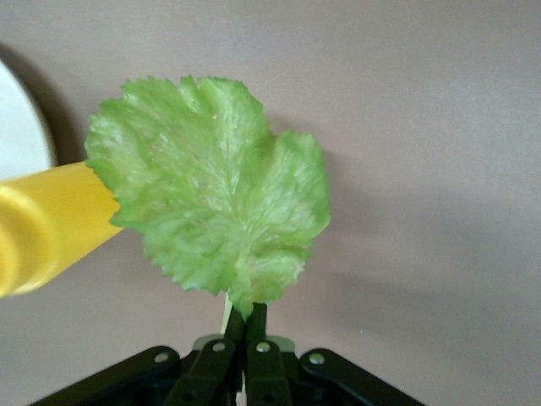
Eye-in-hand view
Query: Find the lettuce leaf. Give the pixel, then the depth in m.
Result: (206, 190), 0.131 metres
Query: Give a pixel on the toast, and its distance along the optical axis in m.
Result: I don't see any toast in this image.
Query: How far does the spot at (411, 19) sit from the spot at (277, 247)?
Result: Around 0.182 metres.
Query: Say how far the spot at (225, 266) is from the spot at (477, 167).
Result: Around 0.199 metres.
